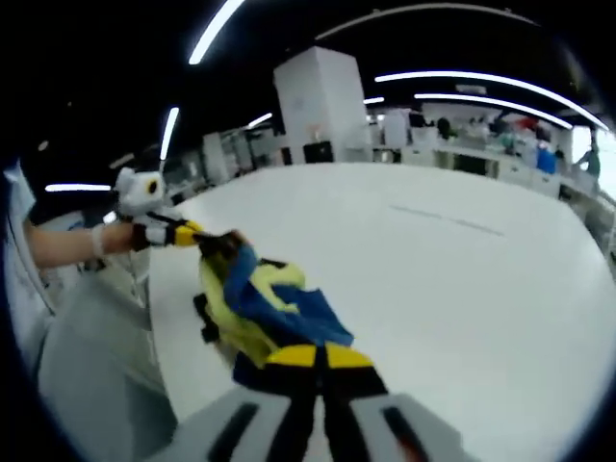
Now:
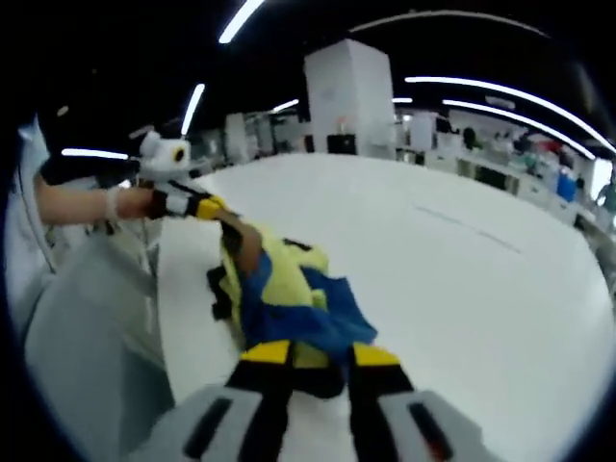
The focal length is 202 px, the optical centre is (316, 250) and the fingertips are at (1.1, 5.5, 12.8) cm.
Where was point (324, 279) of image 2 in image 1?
[299, 293]
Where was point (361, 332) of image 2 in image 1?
[338, 338]
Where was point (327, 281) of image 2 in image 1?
[302, 295]
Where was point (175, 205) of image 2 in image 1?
[154, 236]
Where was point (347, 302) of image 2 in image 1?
[323, 312]
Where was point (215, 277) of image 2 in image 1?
[201, 303]
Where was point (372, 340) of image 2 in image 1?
[348, 345]
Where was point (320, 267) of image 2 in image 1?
[295, 282]
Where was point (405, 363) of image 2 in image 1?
[382, 365]
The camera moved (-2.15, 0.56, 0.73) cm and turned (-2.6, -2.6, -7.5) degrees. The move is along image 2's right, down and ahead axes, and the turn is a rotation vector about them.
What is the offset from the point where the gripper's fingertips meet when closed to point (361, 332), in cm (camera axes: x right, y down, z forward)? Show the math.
Same point in image 1: (338, 338)
Lens distortion: too large to triangulate
Depth by eye ≈ 16.3 cm
Right of the camera ≈ 3.9 cm
Down from the camera ≈ 7.2 cm
From the fingertips = (right, down, depth) − fingertips = (3.9, 7.2, 16.3) − (1.1, 5.5, 12.8) = (2.8, 1.7, 3.5) cm
Between the fingers? no
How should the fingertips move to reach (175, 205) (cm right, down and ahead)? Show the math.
Same point in image 1: (154, 236)
Lens distortion: too large to triangulate
Depth by eye ≈ 22.3 cm
Right of the camera ≈ -19.4 cm
Down from the camera ≈ -6.1 cm
From the fingertips = (right, down, depth) − fingertips = (-19.4, -6.1, 22.3) − (1.1, 5.5, 12.8) = (-20.5, -11.6, 9.5) cm
Between the fingers? no
